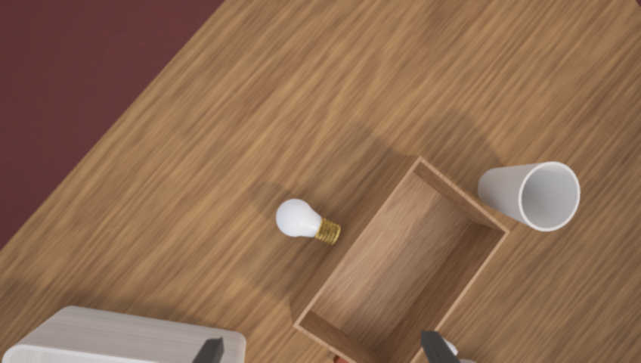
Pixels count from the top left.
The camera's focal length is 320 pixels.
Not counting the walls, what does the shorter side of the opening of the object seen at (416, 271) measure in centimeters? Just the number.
13.7

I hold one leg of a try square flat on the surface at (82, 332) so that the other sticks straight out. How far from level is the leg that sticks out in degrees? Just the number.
0

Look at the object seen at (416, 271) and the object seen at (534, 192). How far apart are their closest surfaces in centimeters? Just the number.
1.6

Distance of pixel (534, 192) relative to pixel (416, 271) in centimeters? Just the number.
18.0

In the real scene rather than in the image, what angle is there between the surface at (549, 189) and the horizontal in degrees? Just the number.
82

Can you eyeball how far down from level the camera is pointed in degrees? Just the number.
79

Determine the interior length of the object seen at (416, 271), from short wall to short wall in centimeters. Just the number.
21.9

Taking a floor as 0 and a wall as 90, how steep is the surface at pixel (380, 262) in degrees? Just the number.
0

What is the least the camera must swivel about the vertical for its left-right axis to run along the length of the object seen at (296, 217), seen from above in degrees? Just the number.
25

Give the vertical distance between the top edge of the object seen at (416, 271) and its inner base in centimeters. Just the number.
6.0

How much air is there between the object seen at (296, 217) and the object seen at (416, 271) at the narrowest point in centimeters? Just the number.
0.5

